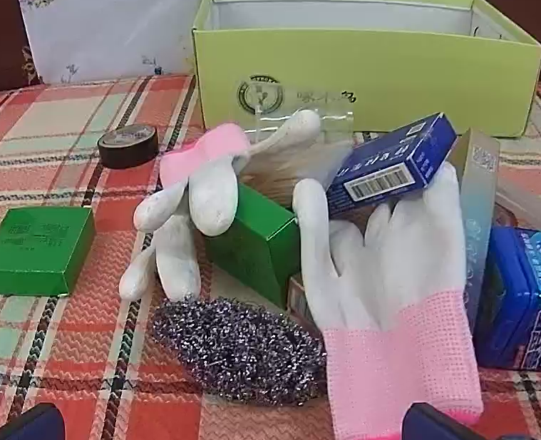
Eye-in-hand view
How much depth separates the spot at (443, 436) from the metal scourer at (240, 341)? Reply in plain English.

Approximately 4.6 in.

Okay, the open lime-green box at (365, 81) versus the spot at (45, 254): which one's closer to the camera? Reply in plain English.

That would be the spot at (45, 254).

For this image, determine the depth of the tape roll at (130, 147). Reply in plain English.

15.0 in or so.

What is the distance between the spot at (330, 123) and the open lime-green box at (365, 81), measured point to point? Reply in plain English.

Estimated: 1.8 in.

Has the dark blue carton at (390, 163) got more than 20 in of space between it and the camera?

No.

